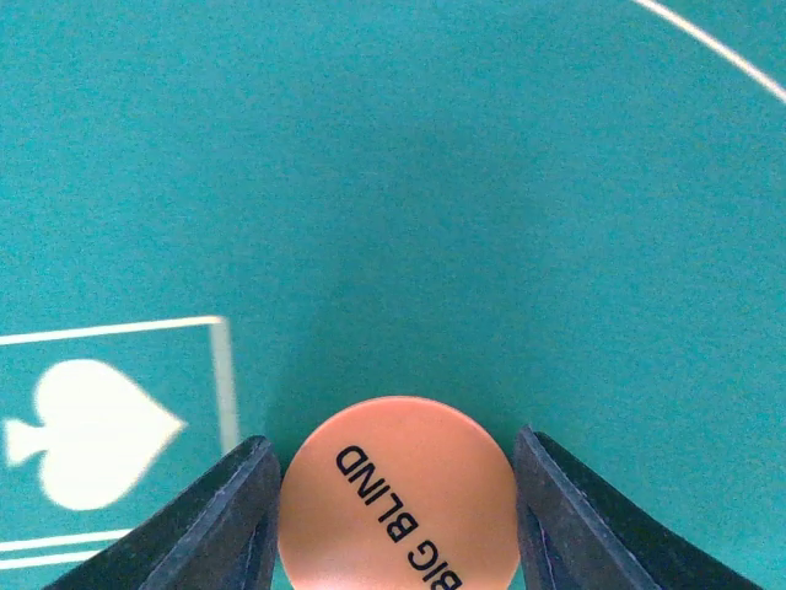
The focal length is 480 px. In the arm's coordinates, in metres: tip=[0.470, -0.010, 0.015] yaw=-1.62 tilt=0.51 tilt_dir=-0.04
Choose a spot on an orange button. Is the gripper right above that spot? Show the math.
Orange button: pixel (399, 488)
Where the gripper would land: (397, 462)
Offset right in the picture ≈ 0.001 m
Offset up in the picture ≈ -0.003 m
Picture right, in the arm's axes = (cos(yaw), sin(yaw)) = (cos(-1.62), sin(-1.62)) = (-0.049, -0.999)
Picture up, in the arm's axes = (-sin(yaw), cos(yaw)) = (0.999, -0.049)
Move = offset right · picture right + offset up · picture up = 0.001 · (-0.049, -0.999) + (-0.003) · (0.999, -0.049) = (-0.003, -0.001) m
Goal = tip + move = (0.470, -0.010) + (-0.003, -0.001) = (0.467, -0.011) m
Length of the move = √((-0.003)² + (-0.001)²) = 0.003 m
Lined up (within 0.02 m)? 0.003 < 0.02, so yes
